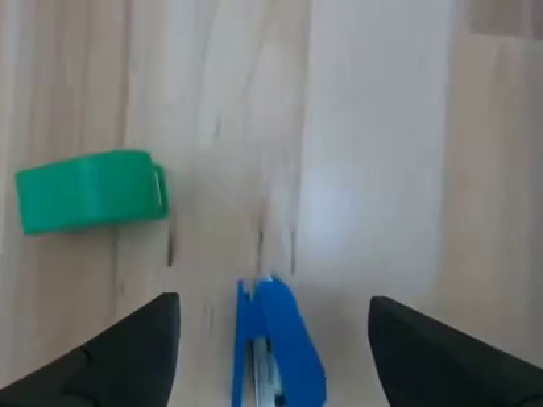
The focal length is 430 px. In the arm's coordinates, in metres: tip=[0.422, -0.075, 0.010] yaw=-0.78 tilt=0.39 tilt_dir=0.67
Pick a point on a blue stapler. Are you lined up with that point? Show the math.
Blue stapler: at (270, 333)
Spot straight below the gripper: (273, 308)
Gap right in the picture: about -0.001 m
Gap up in the picture: about -0.006 m
Picture right, in the arm's axes = (cos(yaw), sin(yaw)) = (cos(-0.78), sin(-0.78)) = (0.711, -0.703)
Picture up, in the arm's axes = (-sin(yaw), cos(yaw)) = (0.703, 0.711)
Move = gap right * picture right + gap up * picture up = -0.001 * (0.711, -0.703) + (-0.006) * (0.703, 0.711) = (-0.005, -0.004) m
Goal = tip + move = (0.422, -0.075) + (-0.005, -0.004) = (0.417, -0.079) m
Length of the move = sqrt((-0.005)^2 + (-0.004)^2) = 0.006 m
Lined up (within 0.02 m)? 0.006 < 0.02, so yes
